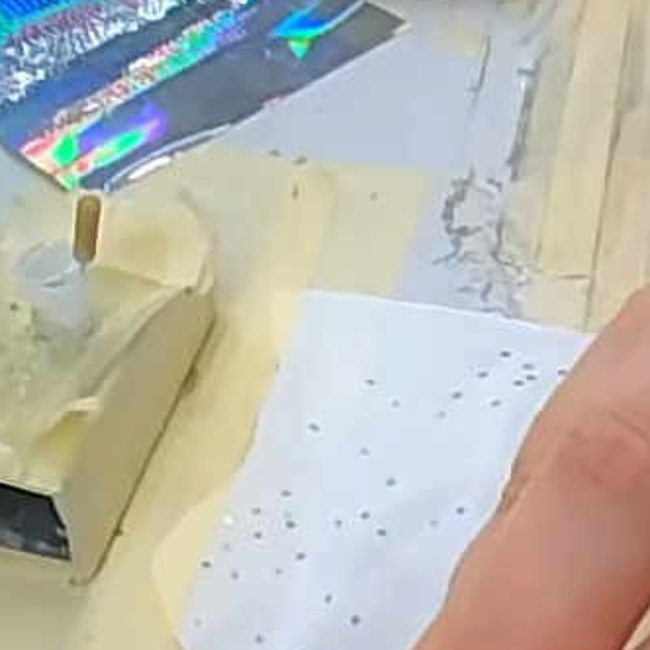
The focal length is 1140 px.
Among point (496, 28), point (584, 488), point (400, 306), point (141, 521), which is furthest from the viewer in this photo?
point (496, 28)

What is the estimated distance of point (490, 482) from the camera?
0.806ft

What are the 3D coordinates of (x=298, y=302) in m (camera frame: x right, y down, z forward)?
(-0.006, -0.006, 0.283)

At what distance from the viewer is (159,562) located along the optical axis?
9.25 inches

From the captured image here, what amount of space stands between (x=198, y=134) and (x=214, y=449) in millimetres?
111

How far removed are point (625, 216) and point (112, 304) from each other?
138 mm

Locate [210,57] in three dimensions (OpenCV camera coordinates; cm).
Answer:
(-3.5, -8.2, 35.4)

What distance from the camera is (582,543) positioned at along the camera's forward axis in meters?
0.118

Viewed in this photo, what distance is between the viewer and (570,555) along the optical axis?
0.118 m

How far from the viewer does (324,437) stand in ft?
0.838

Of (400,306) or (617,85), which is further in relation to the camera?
(617,85)

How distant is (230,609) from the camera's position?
0.745ft

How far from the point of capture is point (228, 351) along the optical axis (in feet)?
0.901

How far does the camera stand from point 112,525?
235 millimetres

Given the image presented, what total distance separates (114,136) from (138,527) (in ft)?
0.433

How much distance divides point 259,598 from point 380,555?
0.086 feet

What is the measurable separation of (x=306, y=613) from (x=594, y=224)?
0.133m

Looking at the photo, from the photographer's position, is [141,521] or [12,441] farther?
[141,521]

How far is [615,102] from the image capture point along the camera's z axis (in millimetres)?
329

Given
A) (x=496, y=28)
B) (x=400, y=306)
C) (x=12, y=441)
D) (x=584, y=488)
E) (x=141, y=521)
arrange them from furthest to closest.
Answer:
(x=496, y=28) → (x=400, y=306) → (x=141, y=521) → (x=12, y=441) → (x=584, y=488)

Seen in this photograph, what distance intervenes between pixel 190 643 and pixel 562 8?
0.237m

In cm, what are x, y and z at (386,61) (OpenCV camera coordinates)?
(1.9, -8.1, 35.3)

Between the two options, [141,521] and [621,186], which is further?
[621,186]
